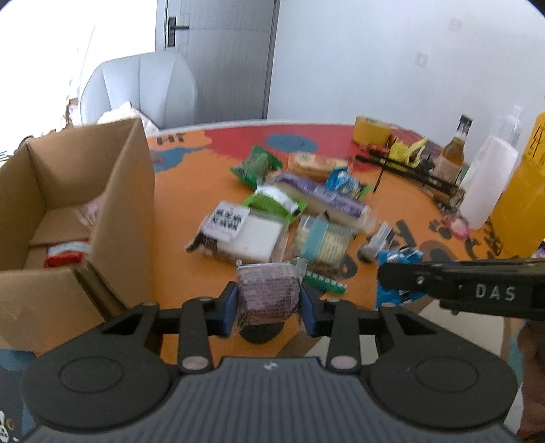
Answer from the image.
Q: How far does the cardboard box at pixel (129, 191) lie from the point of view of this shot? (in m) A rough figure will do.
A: 0.16 m, roughly.
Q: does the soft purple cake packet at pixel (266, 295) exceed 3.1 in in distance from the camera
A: yes
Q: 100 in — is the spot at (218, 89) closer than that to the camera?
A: yes
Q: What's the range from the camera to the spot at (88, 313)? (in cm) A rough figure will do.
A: Somewhere near 9 cm.
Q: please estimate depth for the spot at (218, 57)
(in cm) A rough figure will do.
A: 151 cm, roughly.
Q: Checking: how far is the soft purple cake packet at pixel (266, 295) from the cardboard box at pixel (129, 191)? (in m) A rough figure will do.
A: I get 0.12 m.
